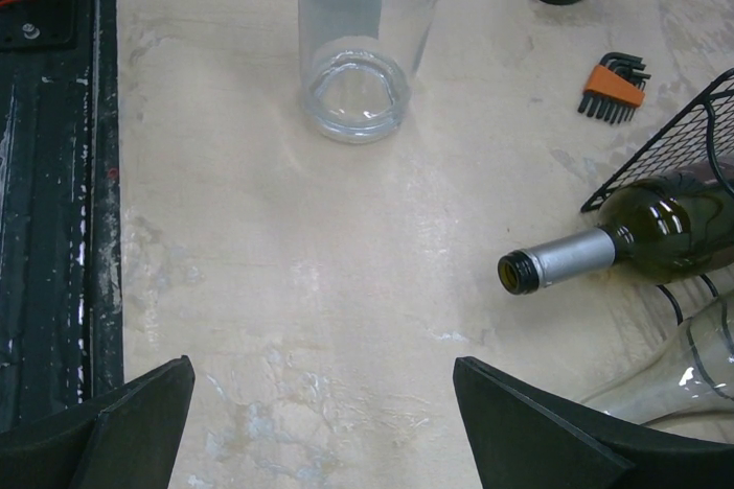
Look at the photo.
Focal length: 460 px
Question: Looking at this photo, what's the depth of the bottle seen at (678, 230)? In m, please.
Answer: 0.284

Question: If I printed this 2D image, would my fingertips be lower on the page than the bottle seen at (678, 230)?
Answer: yes

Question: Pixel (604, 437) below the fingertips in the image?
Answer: yes

